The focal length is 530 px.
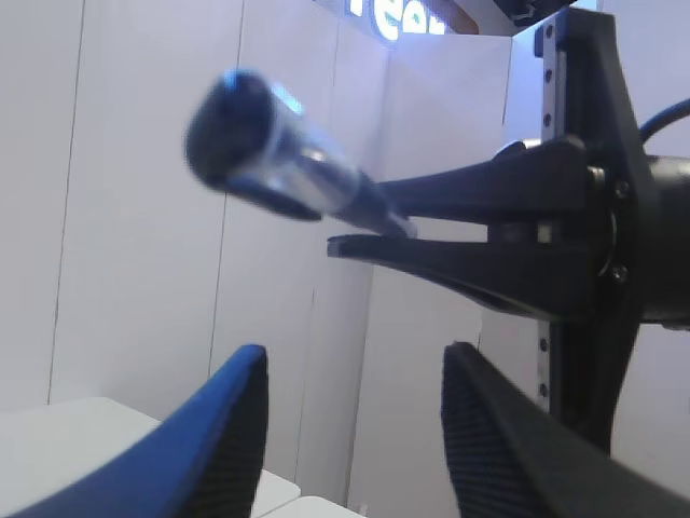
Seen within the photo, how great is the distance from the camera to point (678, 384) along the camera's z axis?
1.437m

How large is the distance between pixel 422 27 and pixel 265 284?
1.697 metres

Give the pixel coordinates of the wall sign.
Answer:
(399,16)

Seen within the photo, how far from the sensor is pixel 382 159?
1978 mm

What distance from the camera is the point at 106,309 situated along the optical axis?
119.2 cm

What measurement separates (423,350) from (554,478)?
1.939 meters

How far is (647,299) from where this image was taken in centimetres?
17.2

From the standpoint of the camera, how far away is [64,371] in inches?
44.26

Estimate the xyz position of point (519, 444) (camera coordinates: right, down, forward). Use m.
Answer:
(0.025, 0.030, 0.078)

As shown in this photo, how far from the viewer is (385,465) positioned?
1982 mm

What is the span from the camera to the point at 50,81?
1.041 meters

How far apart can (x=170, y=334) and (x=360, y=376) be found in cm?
92.0

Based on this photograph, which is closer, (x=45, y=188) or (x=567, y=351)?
(x=567, y=351)

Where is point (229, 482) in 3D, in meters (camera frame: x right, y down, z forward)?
(-0.019, 0.040, 0.089)

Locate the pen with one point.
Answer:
(286, 162)

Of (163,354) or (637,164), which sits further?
(163,354)

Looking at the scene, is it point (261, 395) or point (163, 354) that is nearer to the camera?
point (261, 395)

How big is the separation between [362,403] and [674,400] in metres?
1.026

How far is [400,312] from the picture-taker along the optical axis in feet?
6.540
